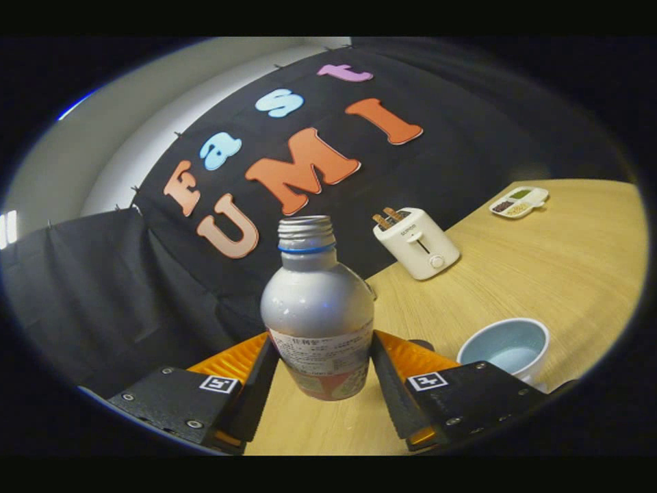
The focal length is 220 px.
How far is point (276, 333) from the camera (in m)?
0.109
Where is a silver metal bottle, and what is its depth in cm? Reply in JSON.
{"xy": [317, 311], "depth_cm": 10.0}
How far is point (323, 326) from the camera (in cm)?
9.9
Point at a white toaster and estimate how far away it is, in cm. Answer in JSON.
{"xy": [417, 242], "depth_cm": 41.4}
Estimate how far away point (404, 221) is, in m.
0.427
